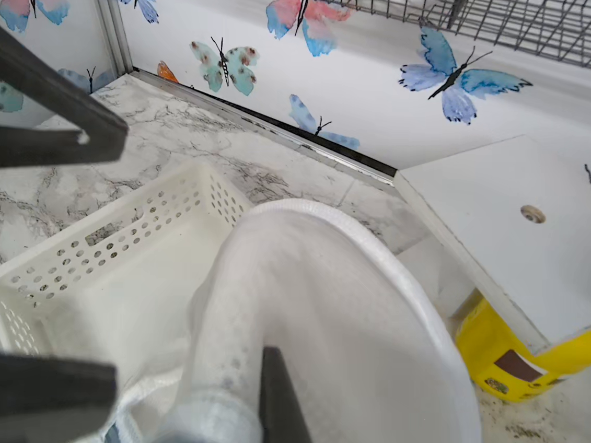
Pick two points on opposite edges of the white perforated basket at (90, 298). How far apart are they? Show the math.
Physical size: about 15.2 cm
Opposite edges: (92, 214), (166, 346)
Size in the image = sqrt((166 - 92)^2 + (346 - 214)^2) = 151 px
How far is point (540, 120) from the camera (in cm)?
40.1
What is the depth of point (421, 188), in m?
0.295
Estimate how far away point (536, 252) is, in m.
0.254
